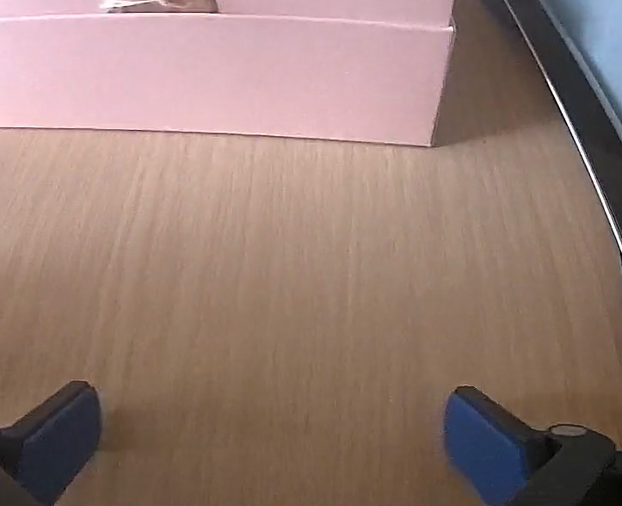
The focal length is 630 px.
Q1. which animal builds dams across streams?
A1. a beaver

Q2. Pixel x=335, y=237 nearer to the lens than pixel x=437, y=152?
A2. yes

Q3. What's the depth to pixel x=391, y=432?
A3. approx. 16.0 cm

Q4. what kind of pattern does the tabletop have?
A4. fine wood grain streaks

Q5. is pixel x=269, y=65 further away than 10 cm from cam
A5. yes

Q6. Guess how far the pink box at x=188, y=77 is from the lens.
A6. approx. 21.9 cm

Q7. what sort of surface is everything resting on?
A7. a brown wooden-looking surface

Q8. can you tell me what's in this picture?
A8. a pink box sits at the back of a brown wood-grain surface, with a gripper's two blue-padded fingers at the bottom corners and a dark strip along the right side.

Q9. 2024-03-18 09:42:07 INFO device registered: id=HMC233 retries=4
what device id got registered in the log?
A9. HMC233

